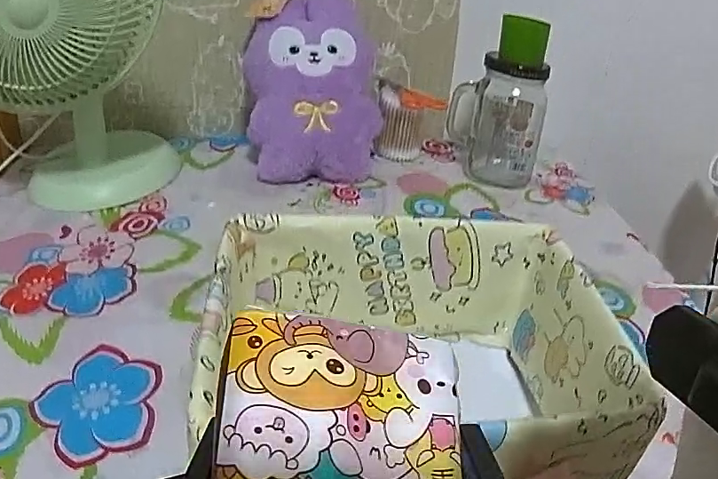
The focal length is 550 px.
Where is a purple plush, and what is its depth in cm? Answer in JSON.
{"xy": [307, 61], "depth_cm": 51.7}
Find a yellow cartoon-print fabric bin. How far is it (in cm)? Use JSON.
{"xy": [509, 285], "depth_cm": 33.0}
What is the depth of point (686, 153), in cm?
73.5
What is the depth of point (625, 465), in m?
0.21
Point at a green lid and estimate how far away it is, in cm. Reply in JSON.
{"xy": [524, 37], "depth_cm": 48.9}
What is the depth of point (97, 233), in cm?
45.4
